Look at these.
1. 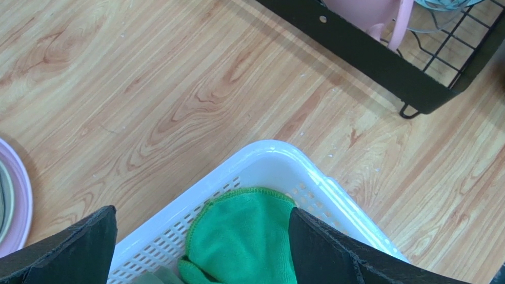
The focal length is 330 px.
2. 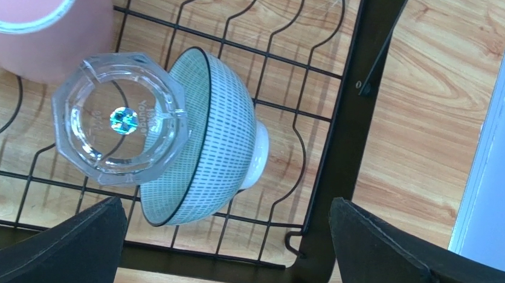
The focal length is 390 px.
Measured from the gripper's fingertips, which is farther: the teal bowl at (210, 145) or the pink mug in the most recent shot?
The pink mug
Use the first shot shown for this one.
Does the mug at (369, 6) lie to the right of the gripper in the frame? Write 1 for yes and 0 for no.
1
